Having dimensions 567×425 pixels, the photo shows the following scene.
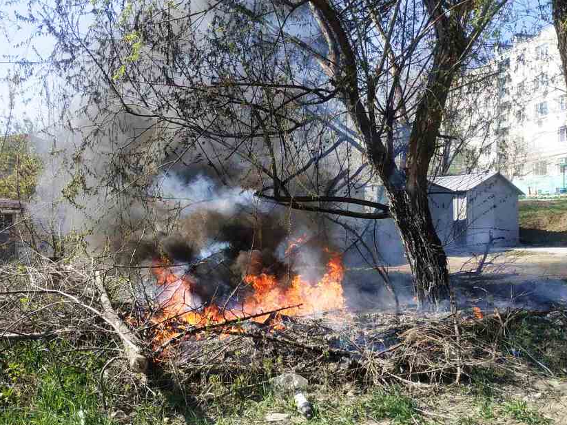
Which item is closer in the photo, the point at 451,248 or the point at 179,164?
the point at 179,164

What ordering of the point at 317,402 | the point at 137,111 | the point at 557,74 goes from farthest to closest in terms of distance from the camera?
the point at 557,74, the point at 137,111, the point at 317,402

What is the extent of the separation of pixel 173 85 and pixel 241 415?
450cm

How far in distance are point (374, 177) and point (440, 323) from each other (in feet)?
12.8

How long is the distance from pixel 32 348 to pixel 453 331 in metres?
4.73

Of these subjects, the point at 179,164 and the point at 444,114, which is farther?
the point at 179,164

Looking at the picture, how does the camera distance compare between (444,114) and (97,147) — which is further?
(97,147)

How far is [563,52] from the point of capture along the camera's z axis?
644cm

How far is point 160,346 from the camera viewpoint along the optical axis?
17.1ft

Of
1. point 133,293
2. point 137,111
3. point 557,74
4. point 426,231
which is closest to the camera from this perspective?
point 133,293

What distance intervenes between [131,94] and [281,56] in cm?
256

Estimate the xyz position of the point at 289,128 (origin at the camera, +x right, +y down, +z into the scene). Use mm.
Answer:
(97, -1304, 7954)

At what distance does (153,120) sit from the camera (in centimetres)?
972

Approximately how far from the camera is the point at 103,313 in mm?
5501

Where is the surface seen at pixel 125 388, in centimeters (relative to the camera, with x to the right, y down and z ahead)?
(-153, 171, 495)

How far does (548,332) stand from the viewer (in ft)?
21.2

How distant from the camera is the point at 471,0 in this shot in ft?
21.5

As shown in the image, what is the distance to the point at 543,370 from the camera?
5498 millimetres

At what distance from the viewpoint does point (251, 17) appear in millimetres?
7264

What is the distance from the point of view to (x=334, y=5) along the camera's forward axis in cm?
810

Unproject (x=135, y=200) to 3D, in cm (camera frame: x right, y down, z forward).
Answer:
(-276, -22, 956)

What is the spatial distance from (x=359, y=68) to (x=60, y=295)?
502cm

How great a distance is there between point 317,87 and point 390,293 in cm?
420
